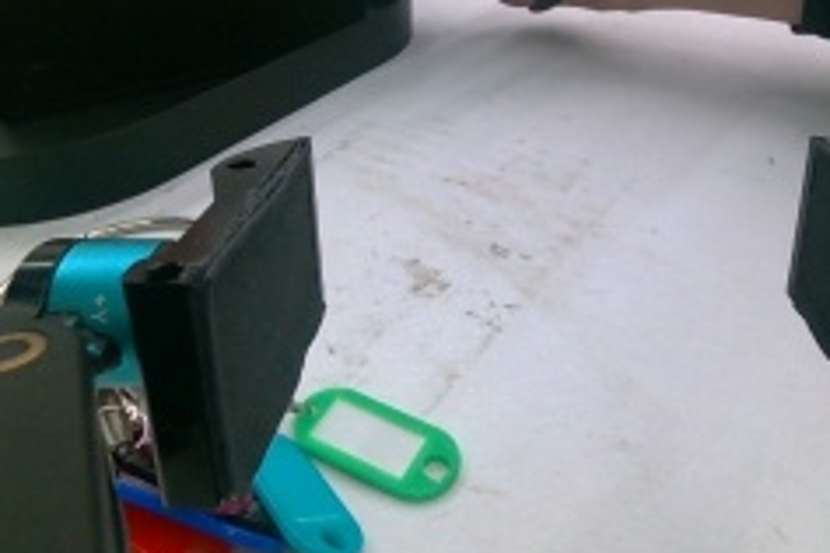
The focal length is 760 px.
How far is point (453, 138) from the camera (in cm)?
35.1
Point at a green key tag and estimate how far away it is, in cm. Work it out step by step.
Location: (362, 435)
Opposite edges: (303, 409), (453, 478)
Span in pixels = sqrt((453 - 303)^2 + (478 - 409)^2) = 165 px
Real span ≈ 4.6 cm
Distance = focal length * real span / span in pixels = 760 * 4.6 / 165 = 21.2 cm
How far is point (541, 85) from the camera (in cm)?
40.2
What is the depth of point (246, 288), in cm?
8.2
